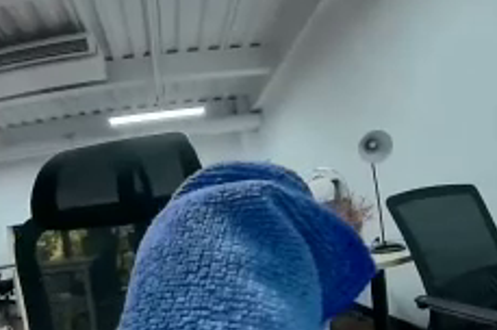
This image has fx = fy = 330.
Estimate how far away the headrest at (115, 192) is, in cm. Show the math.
Real size: about 15.2 cm
Endpoints: (108, 144), (121, 224)
Apparent size = sqrt((121 - 108)^2 + (224 - 144)^2) = 81 px
Distance from the camera = focal length * real size / apparent size = 330 * 15.2 / 81 = 61.9 cm
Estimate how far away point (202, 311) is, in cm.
6.6
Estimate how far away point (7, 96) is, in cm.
328.0
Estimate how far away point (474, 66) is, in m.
1.268
